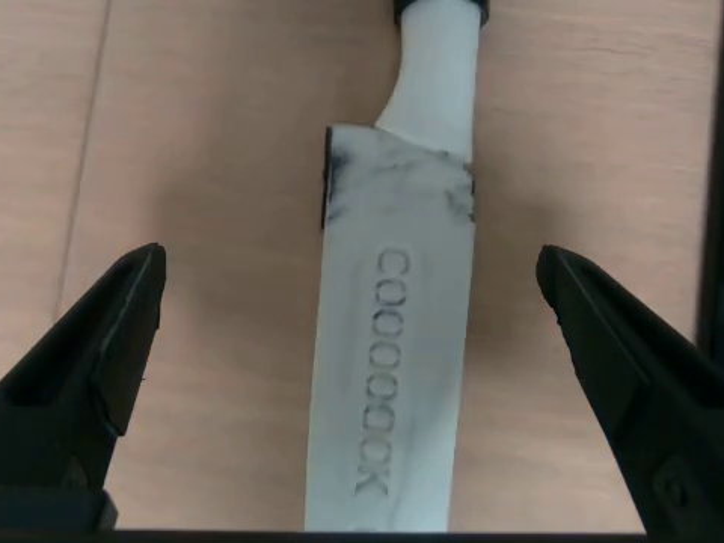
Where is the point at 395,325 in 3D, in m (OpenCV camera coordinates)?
(0.009, 0.015, 0.140)

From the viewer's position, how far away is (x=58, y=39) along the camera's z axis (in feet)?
0.542

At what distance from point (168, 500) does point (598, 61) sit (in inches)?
7.90

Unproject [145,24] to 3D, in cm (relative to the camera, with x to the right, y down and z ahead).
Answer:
(-7.6, -8.7, 16.7)

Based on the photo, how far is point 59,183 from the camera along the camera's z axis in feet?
0.525

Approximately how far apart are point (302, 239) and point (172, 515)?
0.097 metres

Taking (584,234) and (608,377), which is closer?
(608,377)

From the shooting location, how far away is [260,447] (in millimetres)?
154

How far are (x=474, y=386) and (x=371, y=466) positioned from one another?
42 mm

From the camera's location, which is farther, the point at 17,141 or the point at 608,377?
the point at 17,141

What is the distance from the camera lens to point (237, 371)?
0.156 m

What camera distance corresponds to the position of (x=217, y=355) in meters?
0.156

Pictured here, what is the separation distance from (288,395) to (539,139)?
11.7 cm

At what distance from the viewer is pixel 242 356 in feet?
0.513

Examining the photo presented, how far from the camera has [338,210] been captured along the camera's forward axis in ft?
0.470

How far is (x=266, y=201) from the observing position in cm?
16.2

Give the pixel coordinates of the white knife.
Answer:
(391, 377)
